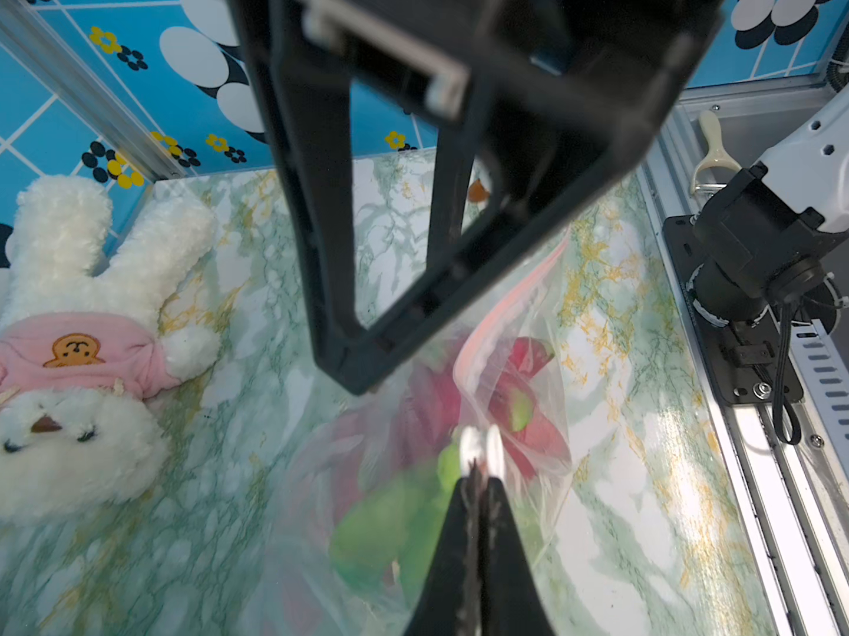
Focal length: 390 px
How far is it, along the gripper's heading, from the fingertips to the plush rabbit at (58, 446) (cm)? -> Roughly 16.6 centimeters
Does the plush rabbit lie left or right of the jaws? -> Left
